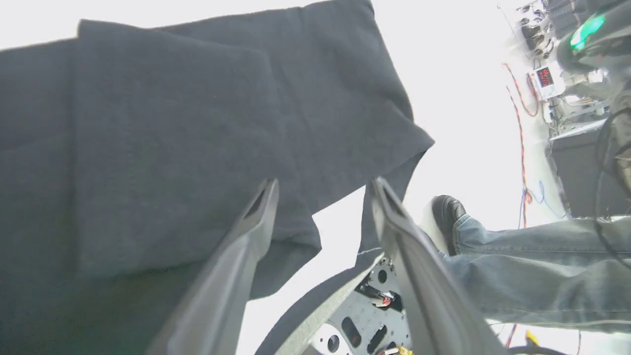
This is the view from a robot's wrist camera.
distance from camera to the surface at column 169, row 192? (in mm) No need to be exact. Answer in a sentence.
From the viewpoint of this photo, the surface at column 169, row 192 is 123 mm away.
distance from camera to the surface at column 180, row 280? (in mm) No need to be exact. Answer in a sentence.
From the viewpoint of this photo, the surface at column 180, row 280 is 123 mm away.
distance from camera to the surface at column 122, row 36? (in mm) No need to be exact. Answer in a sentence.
From the viewpoint of this photo, the surface at column 122, row 36 is 121 mm away.
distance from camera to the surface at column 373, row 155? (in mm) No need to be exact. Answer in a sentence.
From the viewpoint of this photo, the surface at column 373, row 155 is 215 mm away.
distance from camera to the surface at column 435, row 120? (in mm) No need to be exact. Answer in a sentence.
From the viewpoint of this photo, the surface at column 435, row 120 is 311 mm away.
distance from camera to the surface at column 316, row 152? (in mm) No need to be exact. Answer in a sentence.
From the viewpoint of this photo, the surface at column 316, row 152 is 184 mm away.
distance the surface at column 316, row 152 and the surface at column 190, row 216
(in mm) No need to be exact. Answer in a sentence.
The vector from the surface at column 316, row 152 to the surface at column 190, row 216 has a length of 96 mm.
